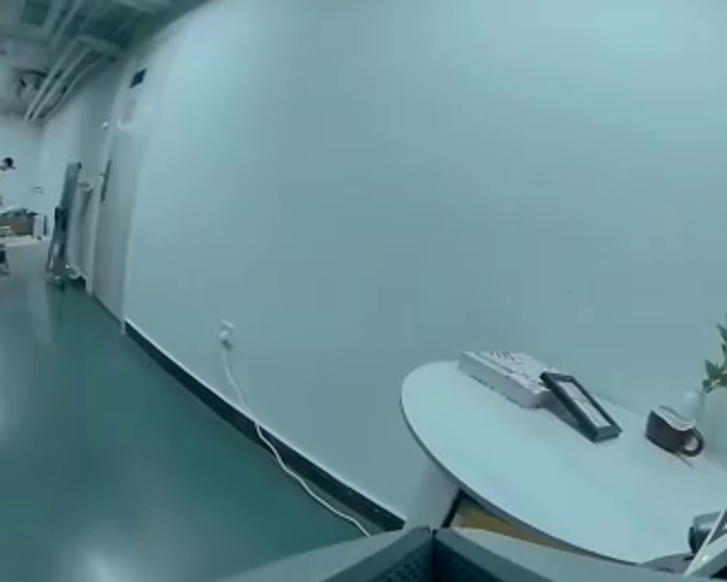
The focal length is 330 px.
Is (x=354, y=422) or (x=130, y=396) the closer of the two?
(x=354, y=422)

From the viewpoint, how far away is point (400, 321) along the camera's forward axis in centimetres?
97.3

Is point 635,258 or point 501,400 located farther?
point 635,258

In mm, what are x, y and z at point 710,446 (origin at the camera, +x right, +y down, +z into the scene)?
(822, 329, 466)

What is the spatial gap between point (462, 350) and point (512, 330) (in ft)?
0.492

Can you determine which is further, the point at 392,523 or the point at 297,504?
the point at 297,504

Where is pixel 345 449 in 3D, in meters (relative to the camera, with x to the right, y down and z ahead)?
(-0.076, 0.553, 1.090)

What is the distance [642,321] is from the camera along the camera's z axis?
61.6 centimetres

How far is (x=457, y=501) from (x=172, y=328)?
178.3 centimetres

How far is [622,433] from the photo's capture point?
45.4 cm

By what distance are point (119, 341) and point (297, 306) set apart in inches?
62.62

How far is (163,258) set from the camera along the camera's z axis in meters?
1.775

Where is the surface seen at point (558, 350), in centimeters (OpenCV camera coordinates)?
(48.2, 13.2, 72.2)

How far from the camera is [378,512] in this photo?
3.297 ft

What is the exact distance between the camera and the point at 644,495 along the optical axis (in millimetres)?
272

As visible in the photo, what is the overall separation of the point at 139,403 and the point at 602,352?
1877 millimetres

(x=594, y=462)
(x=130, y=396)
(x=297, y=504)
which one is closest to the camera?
(x=594, y=462)

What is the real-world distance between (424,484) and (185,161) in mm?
1864

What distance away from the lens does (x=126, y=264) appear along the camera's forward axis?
2088 millimetres

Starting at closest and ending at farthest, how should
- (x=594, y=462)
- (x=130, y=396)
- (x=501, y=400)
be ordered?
(x=594, y=462)
(x=501, y=400)
(x=130, y=396)

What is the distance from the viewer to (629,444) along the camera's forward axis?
0.413 m

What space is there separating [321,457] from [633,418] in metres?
1.050

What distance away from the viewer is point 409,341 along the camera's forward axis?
955 millimetres
